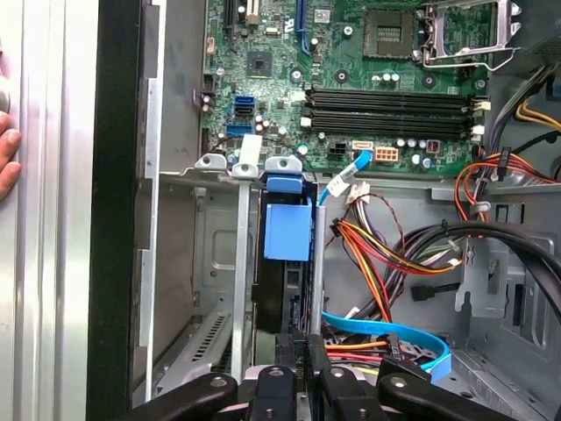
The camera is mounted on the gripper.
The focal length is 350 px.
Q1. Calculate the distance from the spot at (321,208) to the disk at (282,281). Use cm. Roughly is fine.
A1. about 4 centimetres

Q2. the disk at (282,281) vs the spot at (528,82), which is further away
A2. the spot at (528,82)

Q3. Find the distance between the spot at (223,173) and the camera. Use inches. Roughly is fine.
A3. about 7 inches

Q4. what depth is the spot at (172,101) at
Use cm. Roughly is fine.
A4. about 24 centimetres

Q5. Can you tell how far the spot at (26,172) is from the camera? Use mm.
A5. about 327 millimetres

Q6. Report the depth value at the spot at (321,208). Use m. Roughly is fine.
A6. about 0.17 metres

